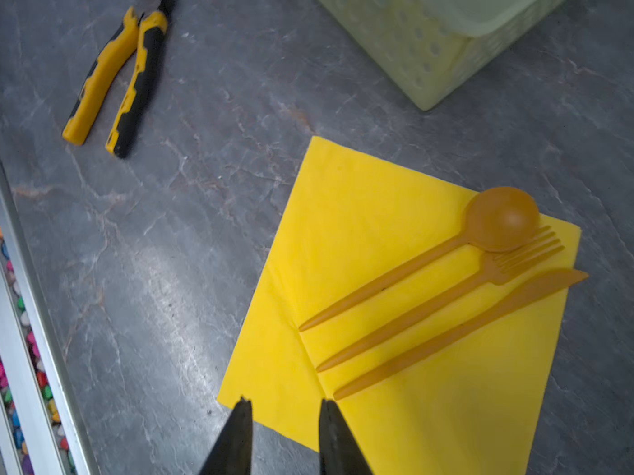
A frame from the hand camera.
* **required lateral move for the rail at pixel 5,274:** left
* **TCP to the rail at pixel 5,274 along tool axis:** 15.3 centimetres
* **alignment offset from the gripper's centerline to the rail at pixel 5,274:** 22.6 centimetres left / 4.5 centimetres down
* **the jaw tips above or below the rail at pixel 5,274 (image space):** below
